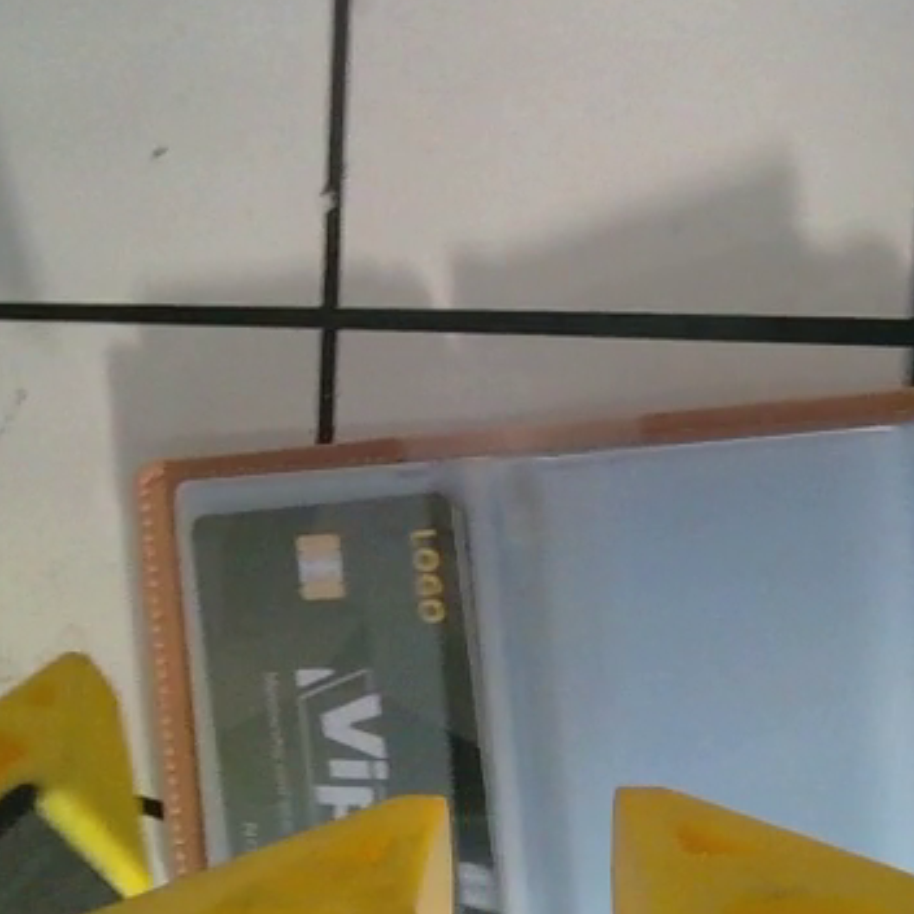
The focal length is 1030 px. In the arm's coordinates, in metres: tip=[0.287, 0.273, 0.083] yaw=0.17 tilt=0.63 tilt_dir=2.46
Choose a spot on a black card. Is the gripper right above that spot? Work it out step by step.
Black card: pixel (341, 697)
Where the gripper would land: (716, 696)
Error right in the picture ≈ -0.064 m
Error up in the picture ≈ -0.004 m
Picture right, in the arm's axes = (cos(yaw), sin(yaw)) = (cos(0.17), sin(0.17)) = (0.986, 0.169)
Picture up, in the arm's axes = (-sin(yaw), cos(yaw)) = (-0.169, 0.986)
Move = error right * picture right + error up * picture up = -0.064 * (0.986, 0.169) + (-0.004) * (-0.169, 0.986) = (-0.062, -0.015) m
Target = tip + move = (0.287, 0.273) + (-0.062, -0.015) = (0.225, 0.258) m
Distance to move = sqrt((-0.062)^2 + (-0.015)^2) = 0.064 m
Lined up (within 0.02 m)? 0.064 >= 0.02, so no
